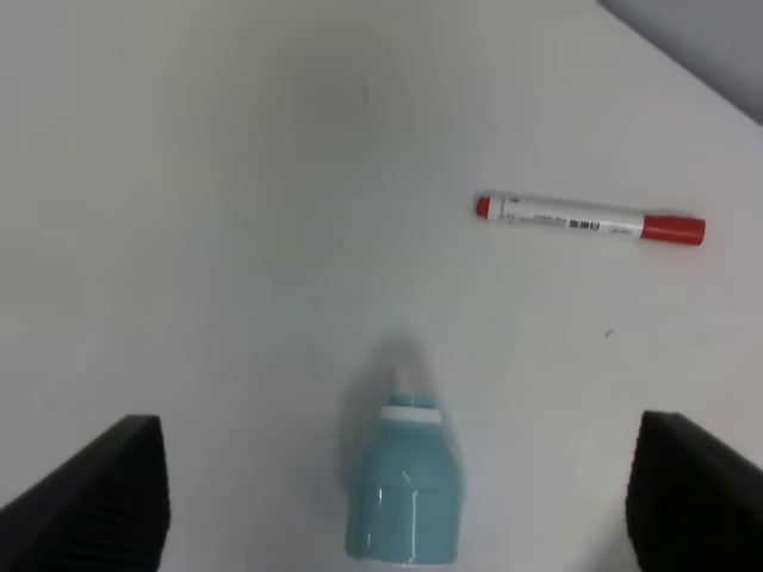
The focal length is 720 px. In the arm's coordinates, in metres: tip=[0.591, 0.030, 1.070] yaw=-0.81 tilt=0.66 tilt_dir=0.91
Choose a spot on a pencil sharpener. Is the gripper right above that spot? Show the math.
Pencil sharpener: at (403, 498)
Spot straight below the gripper: (446, 481)
Gap right in the image ≈ -0.022 m
Gap up in the image ≈ -0.008 m
Image right, in the arm's axes = (cos(yaw), sin(yaw)) = (cos(-0.81), sin(-0.81)) = (0.689, -0.724)
Image up, in the arm's axes = (-sin(yaw), cos(yaw)) = (0.724, 0.689)
Move = gap right × image right + gap up × image up = -0.022 × (0.689, -0.724) + (-0.008) × (0.724, 0.689) = (-0.021, 0.010) m
New position = tip + move = (0.591, 0.030) + (-0.021, 0.010) = (0.570, 0.040) m
Length of the move = √((-0.021)² + 0.010²) = 0.023 m
Lined up (within 0.02 m)? 0.023 ≥ 0.02, so no
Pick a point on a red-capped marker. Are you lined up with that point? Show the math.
Red-capped marker: at (591, 218)
Spot straight below the gripper: (446, 481)
Gap right in the image ≈ 0.098 m
Gap up in the image ≈ 0.164 m
Image right, in the arm's axes = (cos(yaw), sin(yaw)) = (cos(-0.81), sin(-0.81)) = (0.689, -0.724)
Image up, in the arm's axes = (-sin(yaw), cos(yaw)) = (0.724, 0.689)
Move = gap right × image right + gap up × image up = 0.098 × (0.689, -0.724) + 0.164 × (0.724, 0.689) = (0.186, 0.042) m
New position = tip + move = (0.591, 0.030) + (0.186, 0.042) = (0.777, 0.072) m
Length of the move = √(0.186² + 0.042²) = 0.191 m
Lined up (within 0.02 m)? 0.191 ≥ 0.02, so no
